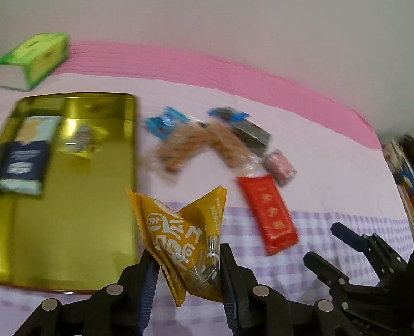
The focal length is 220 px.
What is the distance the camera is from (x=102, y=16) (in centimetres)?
36.1

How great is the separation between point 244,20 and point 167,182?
41.8 cm

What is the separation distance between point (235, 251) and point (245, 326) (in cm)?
18.7

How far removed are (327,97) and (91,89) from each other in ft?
2.19

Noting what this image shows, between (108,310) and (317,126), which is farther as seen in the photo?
(317,126)

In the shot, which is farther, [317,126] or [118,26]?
[317,126]

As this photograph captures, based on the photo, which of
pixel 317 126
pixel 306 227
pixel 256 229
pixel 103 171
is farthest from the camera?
pixel 317 126

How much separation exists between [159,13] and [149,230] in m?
0.48

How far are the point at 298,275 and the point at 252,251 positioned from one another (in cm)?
7.6

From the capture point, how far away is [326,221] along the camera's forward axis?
1.040ft

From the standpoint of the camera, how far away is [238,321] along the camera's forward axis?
0.194ft

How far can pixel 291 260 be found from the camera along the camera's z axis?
0.834ft

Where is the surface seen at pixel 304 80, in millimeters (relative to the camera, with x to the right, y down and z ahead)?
(288, -261, 570)

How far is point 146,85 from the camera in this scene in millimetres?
360

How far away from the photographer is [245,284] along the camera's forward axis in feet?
0.25

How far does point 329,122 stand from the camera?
52.3 centimetres

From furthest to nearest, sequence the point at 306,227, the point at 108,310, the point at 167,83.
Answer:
the point at 167,83 > the point at 306,227 > the point at 108,310

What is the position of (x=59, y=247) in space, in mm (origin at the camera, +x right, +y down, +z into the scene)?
(-149, 78, 176)

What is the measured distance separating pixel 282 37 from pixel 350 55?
23.4cm

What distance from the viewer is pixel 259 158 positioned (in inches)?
13.41

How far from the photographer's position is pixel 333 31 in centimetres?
43.0

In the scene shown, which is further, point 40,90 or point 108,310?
point 40,90

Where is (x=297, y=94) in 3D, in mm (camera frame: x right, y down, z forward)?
(246, -204, 540)
